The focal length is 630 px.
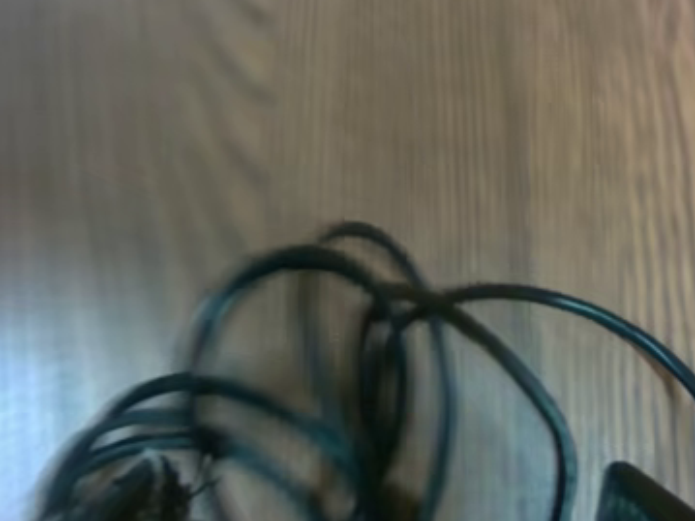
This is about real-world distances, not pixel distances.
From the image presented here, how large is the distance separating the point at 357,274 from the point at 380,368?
3.3 centimetres

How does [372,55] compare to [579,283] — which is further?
[372,55]

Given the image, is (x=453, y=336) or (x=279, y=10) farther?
(x=279, y=10)

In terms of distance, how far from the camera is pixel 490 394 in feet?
0.66

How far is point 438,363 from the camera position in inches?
8.06

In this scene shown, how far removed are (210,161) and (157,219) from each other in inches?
1.05

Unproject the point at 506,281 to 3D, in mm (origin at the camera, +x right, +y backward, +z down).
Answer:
(54, -210, 7)

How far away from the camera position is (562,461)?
0.20 meters

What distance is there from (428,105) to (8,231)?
0.15 meters

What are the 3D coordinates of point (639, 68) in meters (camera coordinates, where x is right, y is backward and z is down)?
(0.111, -0.228, -0.072)

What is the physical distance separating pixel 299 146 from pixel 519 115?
0.264 ft

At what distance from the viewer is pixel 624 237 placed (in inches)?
8.38

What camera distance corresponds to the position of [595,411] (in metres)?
0.20

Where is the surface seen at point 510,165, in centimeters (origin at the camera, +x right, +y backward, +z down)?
(5.8, -22.0, -3.4)

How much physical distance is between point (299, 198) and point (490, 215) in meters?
0.07

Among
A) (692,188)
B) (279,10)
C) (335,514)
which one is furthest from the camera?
(279,10)

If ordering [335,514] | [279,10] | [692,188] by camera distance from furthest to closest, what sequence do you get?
[279,10]
[692,188]
[335,514]

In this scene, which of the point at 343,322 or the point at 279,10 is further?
the point at 279,10

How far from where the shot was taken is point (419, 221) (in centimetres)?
21.6

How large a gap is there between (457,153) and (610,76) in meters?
0.07

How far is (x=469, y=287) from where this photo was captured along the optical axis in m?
0.21

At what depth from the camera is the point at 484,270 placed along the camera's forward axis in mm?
212

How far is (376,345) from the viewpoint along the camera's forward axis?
0.21m
